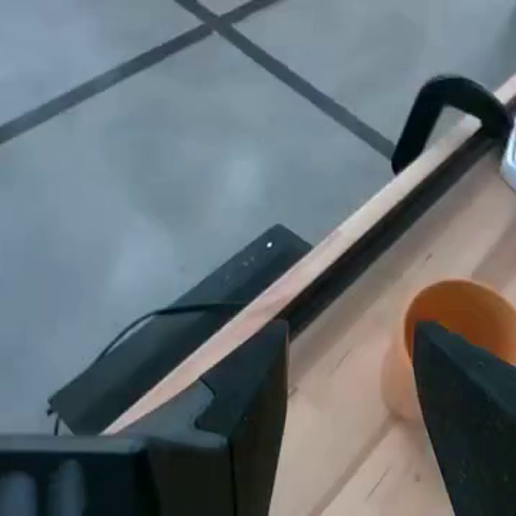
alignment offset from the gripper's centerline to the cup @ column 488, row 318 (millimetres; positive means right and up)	(94, -72)
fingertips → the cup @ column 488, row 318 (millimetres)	195
